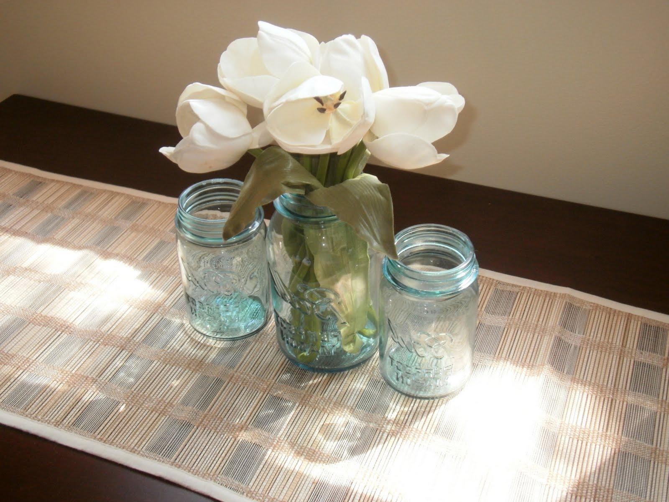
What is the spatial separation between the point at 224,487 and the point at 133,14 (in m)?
0.84

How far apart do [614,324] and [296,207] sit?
0.41 meters

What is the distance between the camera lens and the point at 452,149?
110 cm

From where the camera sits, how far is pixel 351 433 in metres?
0.72

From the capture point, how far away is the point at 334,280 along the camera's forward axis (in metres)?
0.68

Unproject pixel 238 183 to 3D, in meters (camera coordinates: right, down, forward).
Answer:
(-0.10, -0.07, 0.78)

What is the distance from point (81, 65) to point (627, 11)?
91 centimetres

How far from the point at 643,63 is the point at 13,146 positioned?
0.94 m

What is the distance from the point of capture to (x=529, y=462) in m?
0.68

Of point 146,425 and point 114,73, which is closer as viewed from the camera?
point 146,425

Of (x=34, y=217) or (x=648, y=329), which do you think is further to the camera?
(x=34, y=217)

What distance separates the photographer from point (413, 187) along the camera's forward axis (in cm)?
106

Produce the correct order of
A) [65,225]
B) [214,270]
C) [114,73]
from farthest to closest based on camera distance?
[114,73] > [65,225] > [214,270]

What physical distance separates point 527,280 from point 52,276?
59 cm

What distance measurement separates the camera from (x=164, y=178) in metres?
1.09

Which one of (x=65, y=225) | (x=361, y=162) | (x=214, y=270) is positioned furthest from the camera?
(x=65, y=225)

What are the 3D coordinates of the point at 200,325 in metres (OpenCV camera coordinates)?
(-0.15, 0.08, 0.83)

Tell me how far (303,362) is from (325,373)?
26 millimetres

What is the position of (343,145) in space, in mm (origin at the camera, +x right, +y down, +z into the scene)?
(7, -83, 570)

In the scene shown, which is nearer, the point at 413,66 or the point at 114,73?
the point at 413,66

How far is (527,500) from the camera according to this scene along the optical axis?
65cm

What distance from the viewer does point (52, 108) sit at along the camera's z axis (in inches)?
50.6

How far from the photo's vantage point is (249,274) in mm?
804
